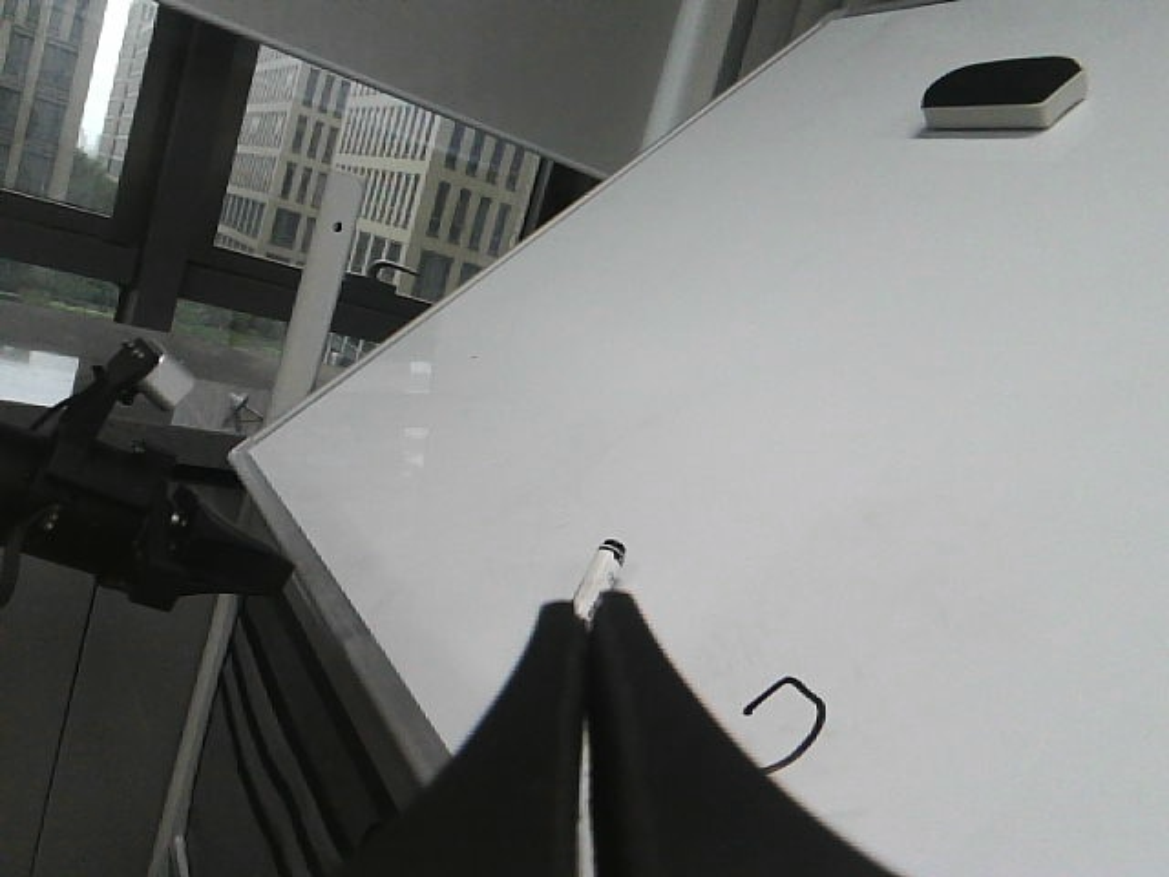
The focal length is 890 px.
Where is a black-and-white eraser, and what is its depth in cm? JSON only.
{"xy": [1003, 94], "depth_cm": 66.5}
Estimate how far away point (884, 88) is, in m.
0.84
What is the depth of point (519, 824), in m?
0.07
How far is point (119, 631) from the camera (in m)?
0.96
